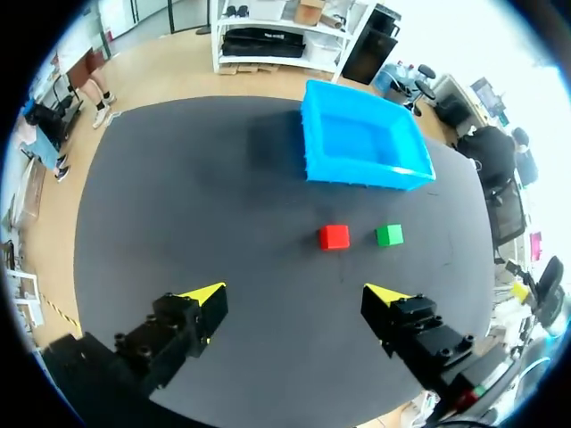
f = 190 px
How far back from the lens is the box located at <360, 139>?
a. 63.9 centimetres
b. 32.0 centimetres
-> b.
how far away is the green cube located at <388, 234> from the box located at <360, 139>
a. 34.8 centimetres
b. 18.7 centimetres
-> b.
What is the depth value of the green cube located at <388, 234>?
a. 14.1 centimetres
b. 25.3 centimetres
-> b.
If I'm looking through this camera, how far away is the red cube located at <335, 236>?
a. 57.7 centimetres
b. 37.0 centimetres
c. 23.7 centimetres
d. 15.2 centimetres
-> c.
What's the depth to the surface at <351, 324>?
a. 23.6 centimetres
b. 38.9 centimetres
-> a.
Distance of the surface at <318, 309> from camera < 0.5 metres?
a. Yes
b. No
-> a.
